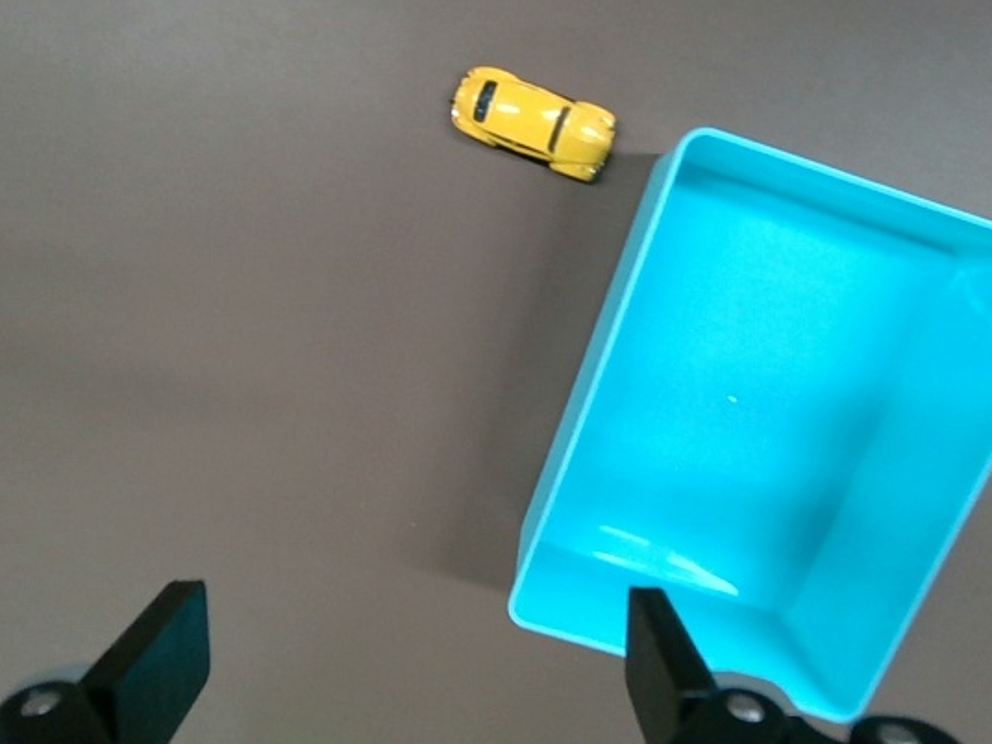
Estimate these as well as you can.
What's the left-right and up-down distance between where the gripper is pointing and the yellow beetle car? Right by 4 centimetres / up by 17 centimetres.
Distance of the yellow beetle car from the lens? Approximately 45 centimetres.
